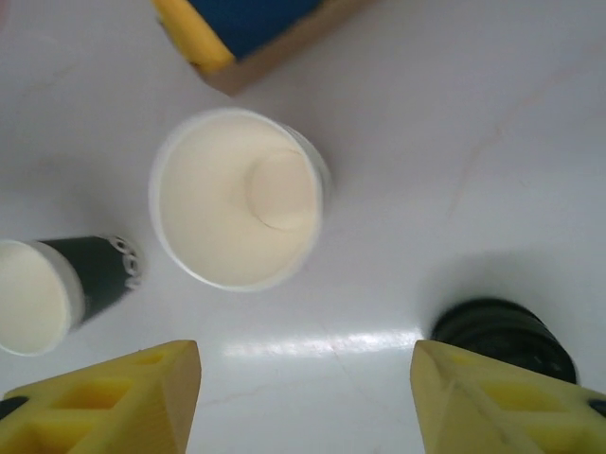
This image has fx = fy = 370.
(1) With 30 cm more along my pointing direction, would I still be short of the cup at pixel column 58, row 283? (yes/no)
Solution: No.
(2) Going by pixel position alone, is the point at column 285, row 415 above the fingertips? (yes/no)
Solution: No.
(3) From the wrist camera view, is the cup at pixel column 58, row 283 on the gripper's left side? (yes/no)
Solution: Yes.
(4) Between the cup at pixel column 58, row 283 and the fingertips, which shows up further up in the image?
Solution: The cup at pixel column 58, row 283.
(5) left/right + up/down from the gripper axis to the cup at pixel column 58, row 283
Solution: Left by 18.3 cm; down by 8.8 cm.
